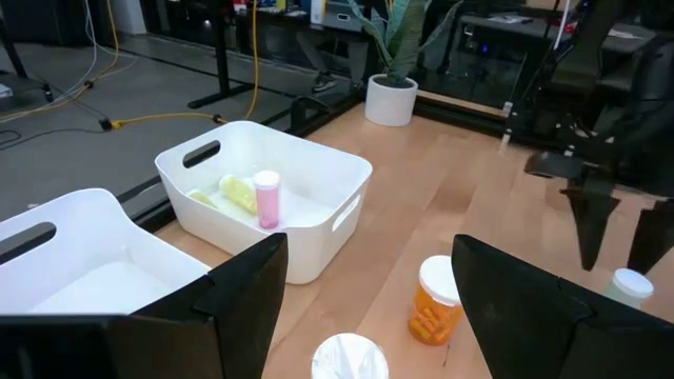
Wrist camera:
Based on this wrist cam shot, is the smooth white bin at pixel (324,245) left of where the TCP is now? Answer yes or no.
Yes.
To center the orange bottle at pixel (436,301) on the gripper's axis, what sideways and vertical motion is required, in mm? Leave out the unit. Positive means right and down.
[61, 106]
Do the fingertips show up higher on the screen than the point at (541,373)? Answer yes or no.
Yes.
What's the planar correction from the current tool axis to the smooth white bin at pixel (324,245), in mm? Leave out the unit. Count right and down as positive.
[-25, 94]
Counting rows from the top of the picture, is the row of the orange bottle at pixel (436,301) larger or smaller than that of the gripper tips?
Larger.
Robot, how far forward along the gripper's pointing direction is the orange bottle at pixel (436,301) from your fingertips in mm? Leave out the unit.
113
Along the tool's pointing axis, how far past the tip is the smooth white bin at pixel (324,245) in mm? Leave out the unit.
177
